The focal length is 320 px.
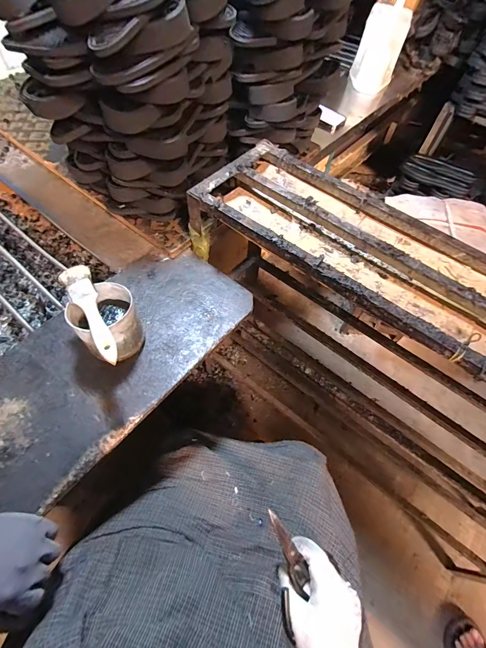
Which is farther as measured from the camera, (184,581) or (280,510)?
(280,510)

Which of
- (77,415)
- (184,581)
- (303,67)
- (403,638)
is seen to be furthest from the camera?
(403,638)

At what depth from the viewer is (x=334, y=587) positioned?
39.6 centimetres

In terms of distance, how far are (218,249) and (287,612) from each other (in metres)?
0.98

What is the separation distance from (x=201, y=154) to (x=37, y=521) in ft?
2.20

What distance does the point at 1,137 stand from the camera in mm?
823

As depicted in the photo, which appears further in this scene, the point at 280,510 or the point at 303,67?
the point at 303,67

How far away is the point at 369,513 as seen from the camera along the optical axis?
1084mm

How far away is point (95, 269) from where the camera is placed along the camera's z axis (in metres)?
0.76

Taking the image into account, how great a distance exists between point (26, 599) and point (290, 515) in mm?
358

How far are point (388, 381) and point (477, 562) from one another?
572 mm

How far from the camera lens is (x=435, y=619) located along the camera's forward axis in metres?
0.95

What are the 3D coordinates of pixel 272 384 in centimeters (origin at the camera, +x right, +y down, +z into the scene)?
(12.1, 24.5, 127.9)

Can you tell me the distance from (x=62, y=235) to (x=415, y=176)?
1.39 metres

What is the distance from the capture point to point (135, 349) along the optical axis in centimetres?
50.3

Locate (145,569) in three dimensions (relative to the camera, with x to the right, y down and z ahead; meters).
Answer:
(-0.133, 0.335, 0.430)

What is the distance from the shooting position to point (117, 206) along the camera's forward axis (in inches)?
25.72

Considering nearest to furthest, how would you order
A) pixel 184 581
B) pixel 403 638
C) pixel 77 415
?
pixel 184 581, pixel 77 415, pixel 403 638

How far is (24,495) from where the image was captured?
1.334 ft

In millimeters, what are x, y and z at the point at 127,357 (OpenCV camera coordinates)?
(-181, 52, 496)

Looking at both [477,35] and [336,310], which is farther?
[477,35]

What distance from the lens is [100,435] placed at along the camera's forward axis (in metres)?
0.45

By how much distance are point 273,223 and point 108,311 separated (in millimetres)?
326
